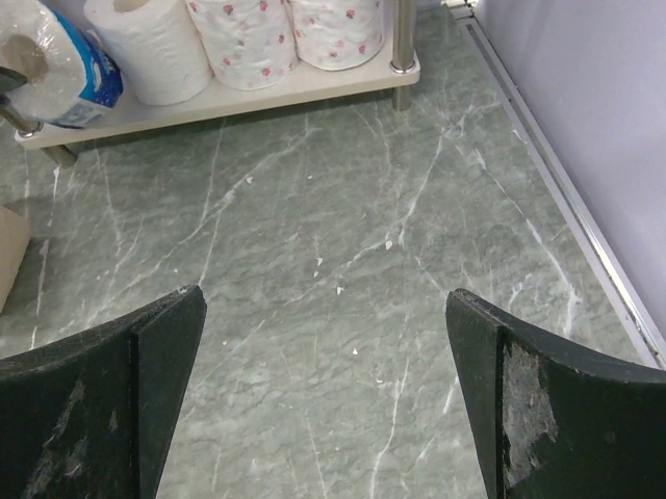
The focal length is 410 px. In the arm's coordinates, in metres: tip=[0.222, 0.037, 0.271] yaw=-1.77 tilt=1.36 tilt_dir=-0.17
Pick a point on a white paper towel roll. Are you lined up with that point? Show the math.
White paper towel roll: pixel (246, 33)
Where the gripper would land if it went straight down: (371, 392)
Error right in the picture ≈ -0.113 m
Error up in the picture ≈ 0.337 m
Picture right, in the arm's axes = (cos(yaw), sin(yaw)) = (cos(-1.77), sin(-1.77)) = (-0.198, -0.980)
Picture up, in the arm's axes = (-sin(yaw), cos(yaw)) = (0.980, -0.198)
Move = error right * picture right + error up * picture up = -0.113 * (-0.198, -0.980) + 0.337 * (0.980, -0.198) = (0.353, 0.044) m
New position = tip + move = (0.222, 0.037) + (0.353, 0.044) = (0.575, 0.081) m
Length of the move = sqrt(0.353^2 + 0.044^2) = 0.356 m
Lined up (within 0.02 m)? 0.356 >= 0.02, so no
